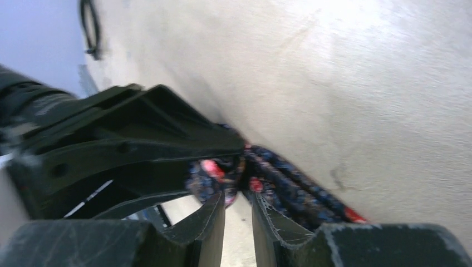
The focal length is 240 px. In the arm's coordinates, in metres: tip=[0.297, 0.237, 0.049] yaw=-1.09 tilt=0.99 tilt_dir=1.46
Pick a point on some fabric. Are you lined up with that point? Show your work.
Fabric: pixel (273, 178)
Going straight down, the gripper lands at: (270, 182)
Error right in the image ≈ 0.002 m
Error up in the image ≈ 0.004 m
Image right, in the arm's axes = (cos(yaw), sin(yaw)) = (cos(-1.09), sin(-1.09)) = (0.462, -0.887)
Image up, in the arm's axes = (-sin(yaw), cos(yaw)) = (0.887, 0.462)
Move = error right · image right + error up · image up = 0.002 · (0.462, -0.887) + 0.004 · (0.887, 0.462) = (0.004, 0.000) m
New position = tip + move = (0.297, 0.237) + (0.004, 0.000) = (0.301, 0.237) m
Length of the move = √(0.004² + 0.000²) = 0.004 m
Lined up (within 0.02 m)? 0.004 < 0.02, so yes
